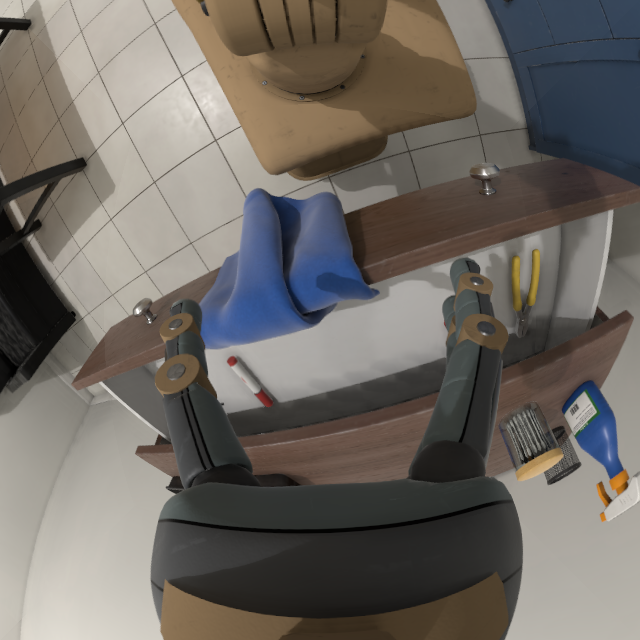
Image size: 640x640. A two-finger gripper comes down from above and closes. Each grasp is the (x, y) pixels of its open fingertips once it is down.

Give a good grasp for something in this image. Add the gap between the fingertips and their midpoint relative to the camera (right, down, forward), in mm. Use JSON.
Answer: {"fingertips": [[502, 297], [540, 286]], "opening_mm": 83, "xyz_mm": [329, -46, 362]}

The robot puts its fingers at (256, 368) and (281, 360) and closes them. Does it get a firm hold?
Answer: No

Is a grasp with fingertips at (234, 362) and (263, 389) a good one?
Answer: No

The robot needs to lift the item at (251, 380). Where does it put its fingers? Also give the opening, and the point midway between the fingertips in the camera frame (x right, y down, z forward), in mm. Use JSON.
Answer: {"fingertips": [[244, 385], [266, 381]], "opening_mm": 47, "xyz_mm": [-119, 116, 486]}

